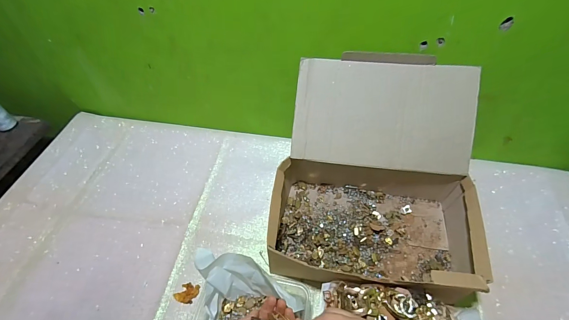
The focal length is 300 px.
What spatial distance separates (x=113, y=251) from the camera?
1.819ft

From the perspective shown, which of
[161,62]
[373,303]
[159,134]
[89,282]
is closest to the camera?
[373,303]

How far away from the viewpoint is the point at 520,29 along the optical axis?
476mm

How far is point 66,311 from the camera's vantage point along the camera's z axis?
1.602ft

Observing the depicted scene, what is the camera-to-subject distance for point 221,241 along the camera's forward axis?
569 mm

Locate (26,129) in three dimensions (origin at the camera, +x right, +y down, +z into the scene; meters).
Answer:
(-0.679, -0.080, 0.769)

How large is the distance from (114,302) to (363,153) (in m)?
0.510

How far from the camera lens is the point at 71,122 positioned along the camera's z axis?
0.754 meters

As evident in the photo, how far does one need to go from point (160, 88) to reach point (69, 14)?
209 millimetres

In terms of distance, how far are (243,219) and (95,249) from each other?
286 millimetres

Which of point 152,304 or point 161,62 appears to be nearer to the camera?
point 152,304

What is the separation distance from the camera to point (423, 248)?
547 millimetres

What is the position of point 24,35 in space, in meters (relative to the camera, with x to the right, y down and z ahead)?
(-0.568, -0.271, 0.643)

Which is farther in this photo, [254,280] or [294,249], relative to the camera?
[294,249]

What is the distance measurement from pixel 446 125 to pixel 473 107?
0.050 meters

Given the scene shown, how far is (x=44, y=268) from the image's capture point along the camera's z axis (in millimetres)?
537

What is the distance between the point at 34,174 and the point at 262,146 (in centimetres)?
51.6

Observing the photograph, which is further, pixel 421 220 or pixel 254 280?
pixel 421 220

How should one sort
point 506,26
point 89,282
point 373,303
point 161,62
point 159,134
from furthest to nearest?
1. point 159,134
2. point 161,62
3. point 89,282
4. point 506,26
5. point 373,303

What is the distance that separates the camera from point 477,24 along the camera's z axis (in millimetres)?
473

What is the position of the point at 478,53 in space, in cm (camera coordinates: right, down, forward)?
(32.1, -17.6, 50.0)

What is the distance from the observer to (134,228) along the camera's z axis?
0.580 m

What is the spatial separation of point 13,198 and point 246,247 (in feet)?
1.681
